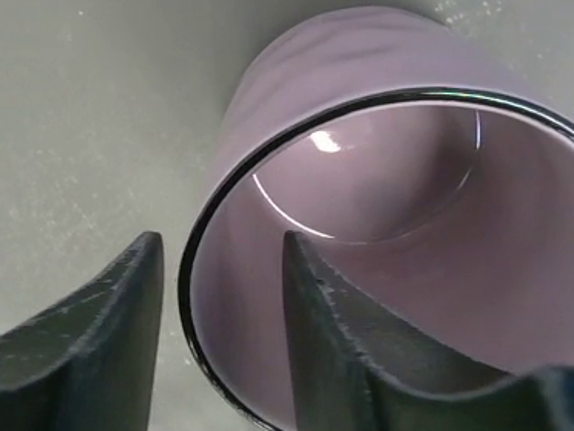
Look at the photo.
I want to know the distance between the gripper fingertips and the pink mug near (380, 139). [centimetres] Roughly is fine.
around 6 centimeters
